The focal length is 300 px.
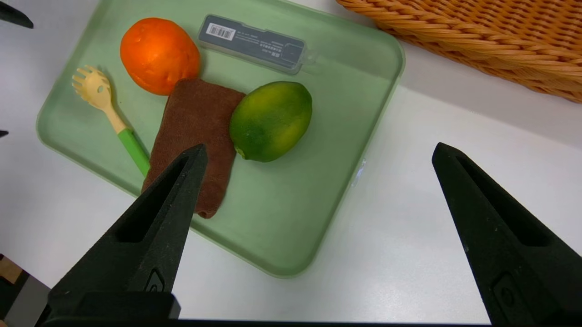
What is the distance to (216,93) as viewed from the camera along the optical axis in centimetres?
28.0

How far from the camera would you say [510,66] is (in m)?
0.254

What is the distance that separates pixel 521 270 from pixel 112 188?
15.02 inches

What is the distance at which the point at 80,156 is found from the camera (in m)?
0.356

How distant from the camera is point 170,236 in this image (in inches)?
3.29

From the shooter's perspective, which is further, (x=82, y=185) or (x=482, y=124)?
(x=82, y=185)

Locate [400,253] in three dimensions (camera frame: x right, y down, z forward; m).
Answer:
(0.101, 0.083, 0.277)

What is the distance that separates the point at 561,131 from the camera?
0.271 m

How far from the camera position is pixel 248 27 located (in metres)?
0.326

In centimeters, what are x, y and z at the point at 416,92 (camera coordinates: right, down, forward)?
(12.5, -7.4, 30.0)

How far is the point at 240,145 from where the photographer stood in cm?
27.0

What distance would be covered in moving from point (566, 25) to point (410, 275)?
10.97 inches

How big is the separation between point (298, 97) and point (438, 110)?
5.65 inches

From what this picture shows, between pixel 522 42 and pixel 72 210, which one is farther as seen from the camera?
pixel 72 210

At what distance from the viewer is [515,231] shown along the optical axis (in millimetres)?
80

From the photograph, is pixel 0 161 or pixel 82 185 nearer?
pixel 82 185

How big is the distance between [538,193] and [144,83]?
38.9 cm
